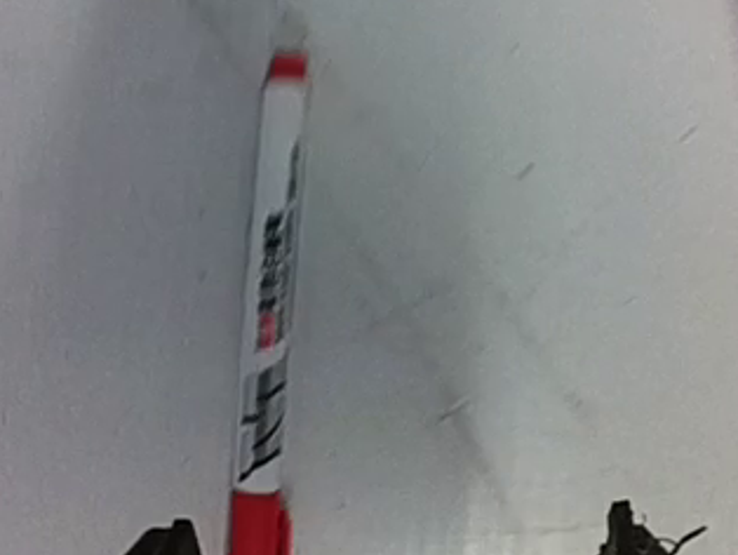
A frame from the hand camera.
| measured depth of the surface at (692, 365) | 18.8 cm. |
| the red-capped marker seen at (266, 356) depth (from camera) | 18.4 cm. |
| the surface at (581, 412) depth value | 18.6 cm. |
| Euclidean the surface at (125, 38)–the red-capped marker seen at (266, 356) | 8.4 cm. |
| the surface at (172, 48) camera depth | 18.6 cm. |
| distance from camera to the surface at (156, 495) | 18.1 cm. |
| dist the surface at (661, 353) to the surface at (581, 412) | 2.5 cm. |
